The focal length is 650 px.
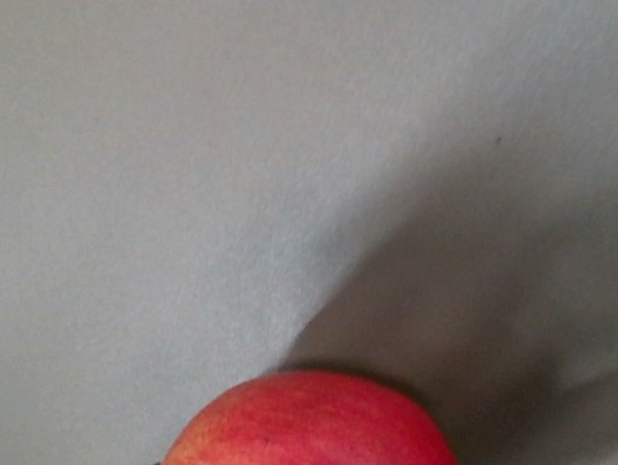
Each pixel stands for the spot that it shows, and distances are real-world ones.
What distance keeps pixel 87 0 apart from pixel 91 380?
11.8 cm

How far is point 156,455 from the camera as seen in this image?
0.21 m

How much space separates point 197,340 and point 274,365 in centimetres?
2.6

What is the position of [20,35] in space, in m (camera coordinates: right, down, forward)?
(-0.083, -0.057, 0.194)

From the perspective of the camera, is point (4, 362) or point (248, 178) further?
point (4, 362)

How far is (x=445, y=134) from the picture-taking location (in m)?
0.15

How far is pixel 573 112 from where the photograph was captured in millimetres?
141

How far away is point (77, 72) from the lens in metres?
0.19

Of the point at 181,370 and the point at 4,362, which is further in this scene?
the point at 4,362

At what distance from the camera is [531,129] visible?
0.14m

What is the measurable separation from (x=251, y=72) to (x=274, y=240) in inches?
1.73

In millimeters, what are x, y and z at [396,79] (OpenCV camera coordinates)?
(21, -36, 155)

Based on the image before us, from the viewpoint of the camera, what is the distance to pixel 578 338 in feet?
0.49

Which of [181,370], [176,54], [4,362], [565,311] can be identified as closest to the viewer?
[565,311]

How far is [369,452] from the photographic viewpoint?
0.13 metres

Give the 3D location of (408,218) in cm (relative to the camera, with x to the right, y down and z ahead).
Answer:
(2.5, -0.3, 16.1)

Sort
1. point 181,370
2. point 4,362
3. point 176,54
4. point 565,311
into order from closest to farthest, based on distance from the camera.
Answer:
point 565,311 → point 176,54 → point 181,370 → point 4,362

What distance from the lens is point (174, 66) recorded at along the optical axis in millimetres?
177

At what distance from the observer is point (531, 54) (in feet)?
0.47

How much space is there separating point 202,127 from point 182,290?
0.159 feet

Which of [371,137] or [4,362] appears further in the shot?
[4,362]

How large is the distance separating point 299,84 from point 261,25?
1.7 cm
